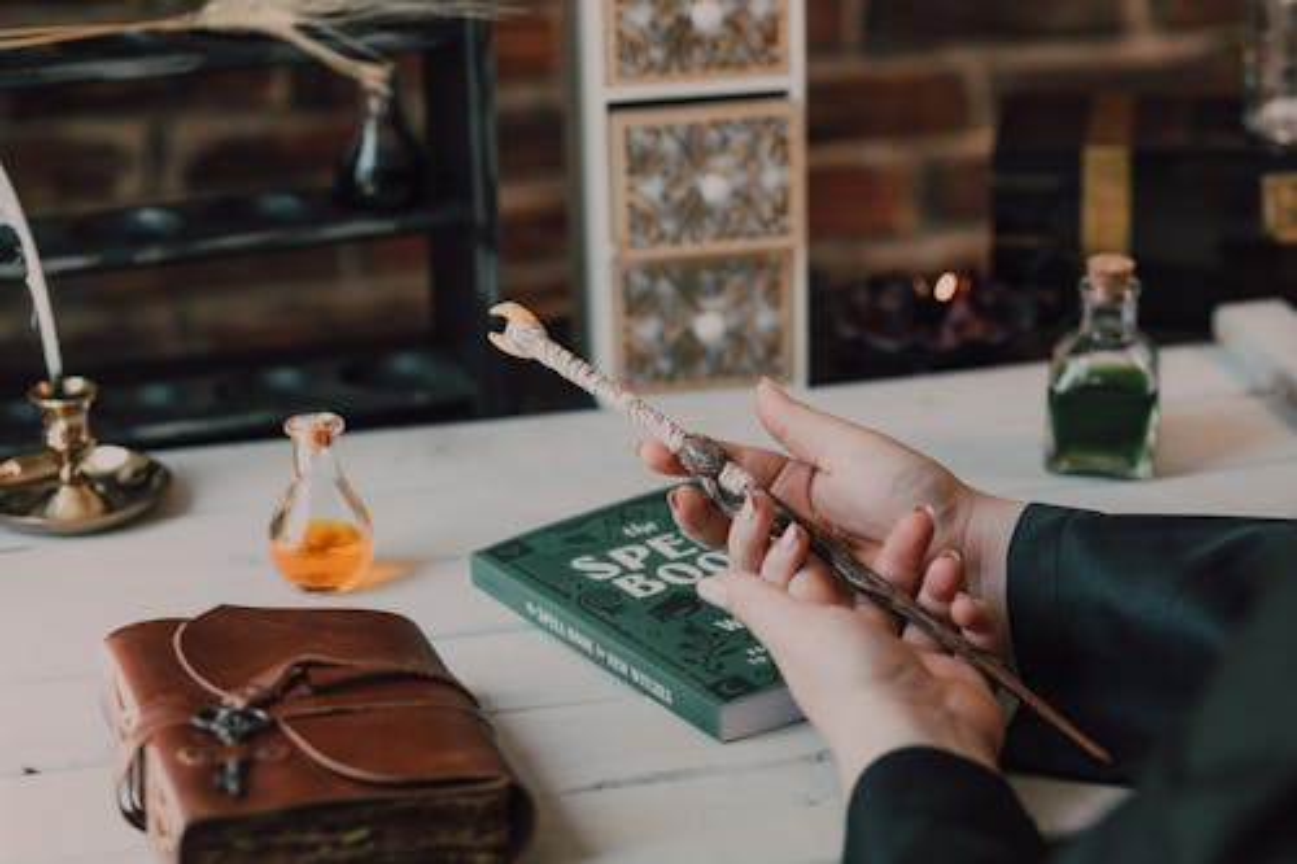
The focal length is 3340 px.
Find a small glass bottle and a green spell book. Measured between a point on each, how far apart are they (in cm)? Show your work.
Small glass bottle: at (1103, 382), depth ≈ 194.3 cm
Green spell book: at (642, 613), depth ≈ 171.5 cm
Gap in the image plane ≈ 29.5 cm
Depth gap = 194.3 − 171.5 = 22.8 cm
Distance = √(gap in the image plane² + depth gap²) = √(29.5² + 22.8²) = 37.3 cm
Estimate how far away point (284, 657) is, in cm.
160.3
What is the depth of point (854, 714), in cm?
154.1
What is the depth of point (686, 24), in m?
2.167
